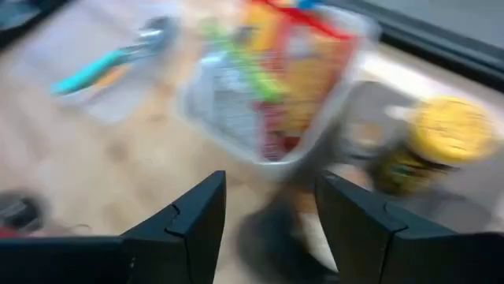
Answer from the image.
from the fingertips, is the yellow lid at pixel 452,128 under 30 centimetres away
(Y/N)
Y.

